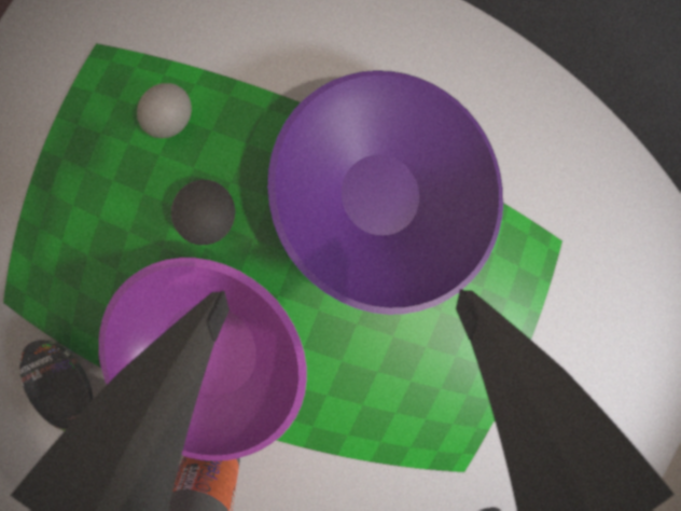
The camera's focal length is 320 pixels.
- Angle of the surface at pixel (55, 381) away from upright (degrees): 90
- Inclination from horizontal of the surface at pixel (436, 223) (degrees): 38
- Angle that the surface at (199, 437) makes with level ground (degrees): 60
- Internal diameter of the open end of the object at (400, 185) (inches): 6.0
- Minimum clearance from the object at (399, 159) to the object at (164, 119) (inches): 2.8
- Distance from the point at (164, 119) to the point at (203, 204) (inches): 2.7
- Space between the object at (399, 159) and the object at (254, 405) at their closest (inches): 0.9
